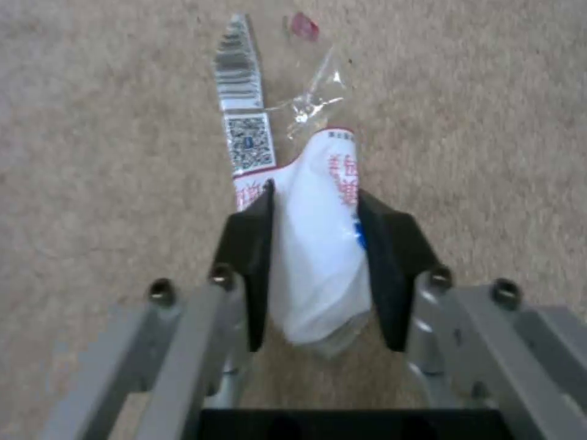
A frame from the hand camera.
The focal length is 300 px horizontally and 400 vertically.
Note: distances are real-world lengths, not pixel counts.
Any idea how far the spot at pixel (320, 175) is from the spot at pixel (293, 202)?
~14 millimetres

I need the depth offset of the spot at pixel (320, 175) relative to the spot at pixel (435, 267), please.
~38 millimetres

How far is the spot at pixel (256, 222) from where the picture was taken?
~105 millimetres

